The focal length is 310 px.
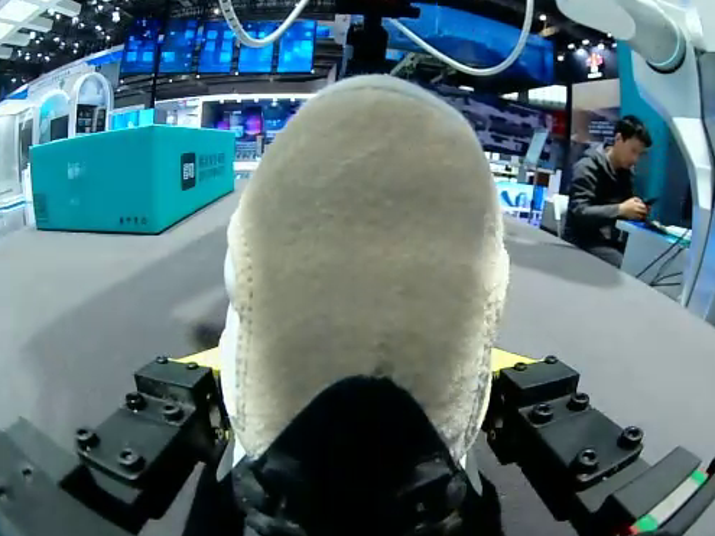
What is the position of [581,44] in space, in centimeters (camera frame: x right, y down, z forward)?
(369.0, -357.3, 295.0)

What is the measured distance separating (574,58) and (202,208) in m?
5.755

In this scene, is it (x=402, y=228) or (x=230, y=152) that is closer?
(x=402, y=228)

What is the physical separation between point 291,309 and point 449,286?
0.034m

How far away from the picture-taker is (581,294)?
0.242m

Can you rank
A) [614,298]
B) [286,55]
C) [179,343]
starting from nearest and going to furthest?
[179,343] < [614,298] < [286,55]

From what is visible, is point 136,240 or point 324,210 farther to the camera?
point 136,240

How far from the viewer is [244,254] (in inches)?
2.63

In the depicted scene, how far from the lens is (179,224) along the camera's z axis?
381 mm

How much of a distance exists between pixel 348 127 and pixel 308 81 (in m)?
6.085

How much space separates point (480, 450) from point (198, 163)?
515mm

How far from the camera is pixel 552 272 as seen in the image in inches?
11.68

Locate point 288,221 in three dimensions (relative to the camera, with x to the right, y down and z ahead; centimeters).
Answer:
(-1.5, -1.0, 6.3)

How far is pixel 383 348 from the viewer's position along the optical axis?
0.063 meters

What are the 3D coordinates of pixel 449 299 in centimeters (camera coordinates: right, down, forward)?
(2.0, 0.7, 6.4)

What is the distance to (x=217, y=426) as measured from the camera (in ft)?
0.259

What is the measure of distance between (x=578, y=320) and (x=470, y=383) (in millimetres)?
204

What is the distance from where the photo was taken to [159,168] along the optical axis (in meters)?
0.313

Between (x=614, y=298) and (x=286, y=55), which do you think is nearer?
(x=614, y=298)

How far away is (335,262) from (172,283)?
22.0cm

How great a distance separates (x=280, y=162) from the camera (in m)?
0.062

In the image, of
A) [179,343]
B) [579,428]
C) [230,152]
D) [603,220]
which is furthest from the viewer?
[603,220]

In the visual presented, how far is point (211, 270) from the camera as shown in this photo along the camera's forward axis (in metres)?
0.256
